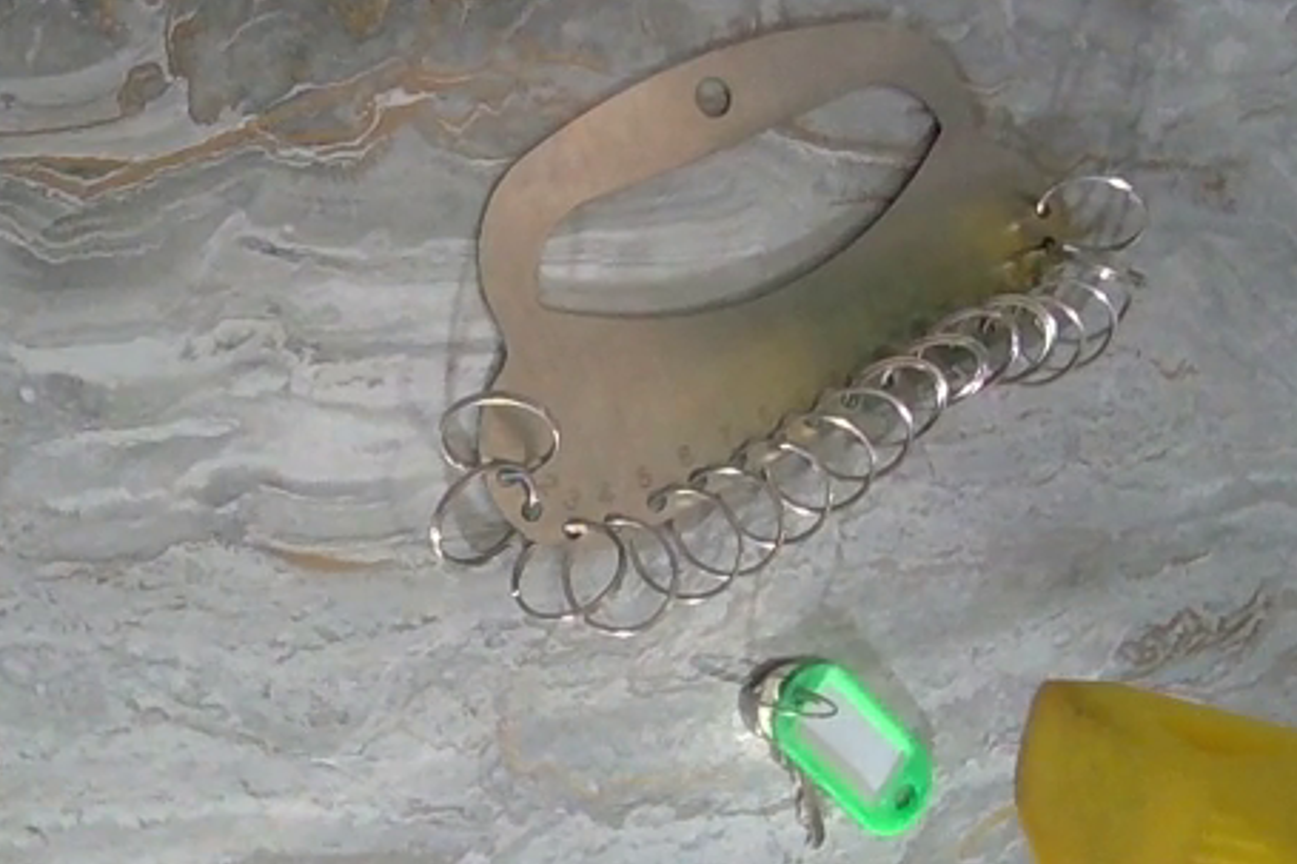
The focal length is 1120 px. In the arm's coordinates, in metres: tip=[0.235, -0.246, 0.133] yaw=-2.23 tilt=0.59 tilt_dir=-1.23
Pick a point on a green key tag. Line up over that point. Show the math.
Green key tag: pixel (833, 728)
Going straight down, the gripper lands at: (279, 547)
Gap right in the picture ~ 0.119 m
Gap up in the picture ~ -0.046 m
Picture right, in the arm's axes = (cos(yaw), sin(yaw)) = (cos(-2.23), sin(-2.23)) = (-0.612, -0.790)
Picture up, in the arm's axes = (-sin(yaw), cos(yaw)) = (0.790, -0.612)
Move = gap right * picture right + gap up * picture up = 0.119 * (-0.612, -0.790) + (-0.046) * (0.790, -0.612) = (-0.109, -0.066) m
Goal = tip + move = (0.235, -0.246) + (-0.109, -0.066) = (0.126, -0.312) m
Distance to move = sqrt((-0.109)**2 + (-0.066)**2) = 0.127 m
Lined up to begin with (within 0.02 m)? 0.127 >= 0.02, so no
